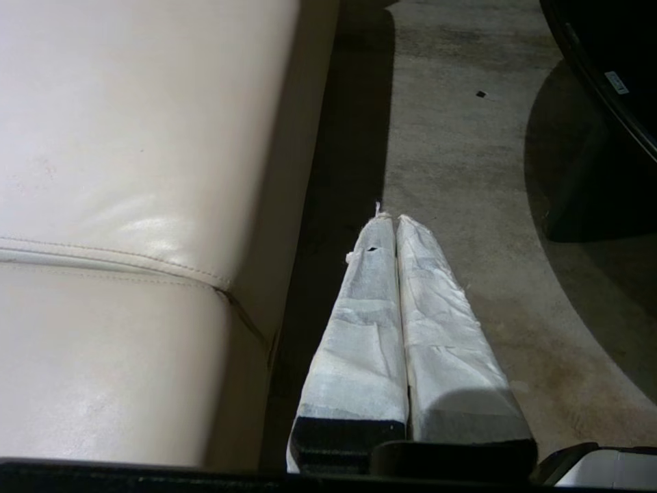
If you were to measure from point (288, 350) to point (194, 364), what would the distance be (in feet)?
1.416

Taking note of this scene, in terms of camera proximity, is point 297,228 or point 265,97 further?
point 297,228

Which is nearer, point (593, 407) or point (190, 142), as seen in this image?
point (190, 142)

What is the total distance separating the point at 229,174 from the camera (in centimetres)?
34.5

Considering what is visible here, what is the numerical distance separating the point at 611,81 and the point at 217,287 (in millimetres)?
362

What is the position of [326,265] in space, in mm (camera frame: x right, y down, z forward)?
(-4, 34, 771)

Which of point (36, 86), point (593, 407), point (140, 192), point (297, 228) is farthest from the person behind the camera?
point (593, 407)

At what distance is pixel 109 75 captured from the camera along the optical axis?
1.257 ft

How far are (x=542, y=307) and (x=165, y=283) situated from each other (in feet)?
2.079

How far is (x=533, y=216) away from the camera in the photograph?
2.621ft

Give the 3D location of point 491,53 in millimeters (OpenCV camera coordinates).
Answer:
(367, -434, 982)

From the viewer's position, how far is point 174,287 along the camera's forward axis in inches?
12.06

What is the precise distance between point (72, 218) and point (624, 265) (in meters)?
0.825

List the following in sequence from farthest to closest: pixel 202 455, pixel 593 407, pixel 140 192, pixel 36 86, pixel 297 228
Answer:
pixel 593 407
pixel 297 228
pixel 36 86
pixel 140 192
pixel 202 455

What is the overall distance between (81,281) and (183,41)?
0.744ft

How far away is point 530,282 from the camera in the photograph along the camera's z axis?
2.439ft

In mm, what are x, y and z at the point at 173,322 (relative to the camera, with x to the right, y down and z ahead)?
(-102, 50, 296)

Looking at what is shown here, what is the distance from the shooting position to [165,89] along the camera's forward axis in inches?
14.78

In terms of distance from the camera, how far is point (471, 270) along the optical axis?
757 mm

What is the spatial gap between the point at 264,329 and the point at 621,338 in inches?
23.82

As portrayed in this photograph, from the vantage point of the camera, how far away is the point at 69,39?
15.80 inches

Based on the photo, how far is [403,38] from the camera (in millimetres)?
1010
